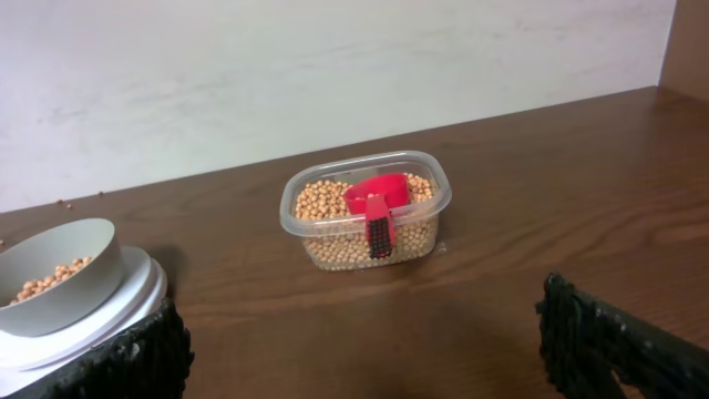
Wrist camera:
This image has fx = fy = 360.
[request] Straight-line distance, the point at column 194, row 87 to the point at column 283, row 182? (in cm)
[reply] 20.3
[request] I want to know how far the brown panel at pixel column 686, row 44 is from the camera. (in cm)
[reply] 54.7
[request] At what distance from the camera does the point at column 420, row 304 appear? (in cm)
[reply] 30.7
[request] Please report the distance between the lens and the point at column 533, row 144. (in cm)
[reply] 51.0
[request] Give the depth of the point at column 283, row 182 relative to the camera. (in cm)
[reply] 54.6
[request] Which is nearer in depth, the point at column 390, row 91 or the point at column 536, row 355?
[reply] point at column 536, row 355
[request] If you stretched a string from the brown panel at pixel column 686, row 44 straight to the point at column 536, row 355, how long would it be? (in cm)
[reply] 71.0
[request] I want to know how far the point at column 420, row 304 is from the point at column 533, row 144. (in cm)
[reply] 33.0
